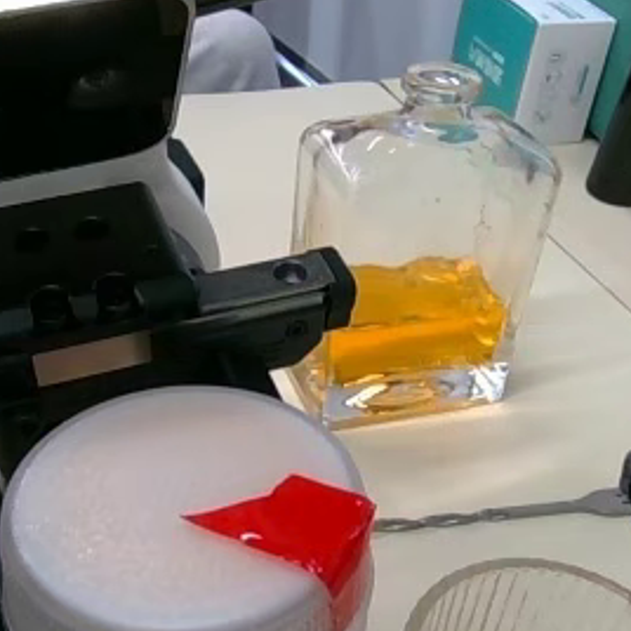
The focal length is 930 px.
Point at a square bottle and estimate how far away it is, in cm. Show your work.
Position in the image: (422, 257)
Endpoints: (426, 67), (426, 413)
Span in the image = 413 - 67 = 346 px
Real span: about 14.3 cm
Depth = focal length * real span / span in the image = 930 * 14.3 / 346 = 38.4 cm
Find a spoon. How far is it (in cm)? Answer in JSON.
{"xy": [512, 512], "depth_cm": 37.3}
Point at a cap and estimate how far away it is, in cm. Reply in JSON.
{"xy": [182, 537], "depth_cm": 9.6}
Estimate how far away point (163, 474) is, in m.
0.103
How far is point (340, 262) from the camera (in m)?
0.144
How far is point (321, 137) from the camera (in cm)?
36.5
